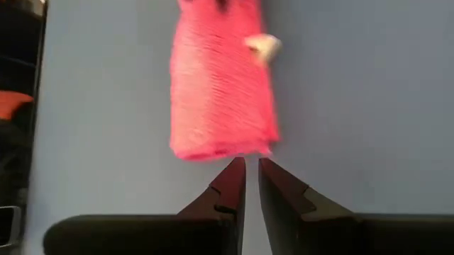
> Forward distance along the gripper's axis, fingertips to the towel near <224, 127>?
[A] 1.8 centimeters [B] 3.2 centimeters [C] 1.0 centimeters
[B]
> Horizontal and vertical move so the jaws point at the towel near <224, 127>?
1.2 centimeters left, 0.8 centimeters up
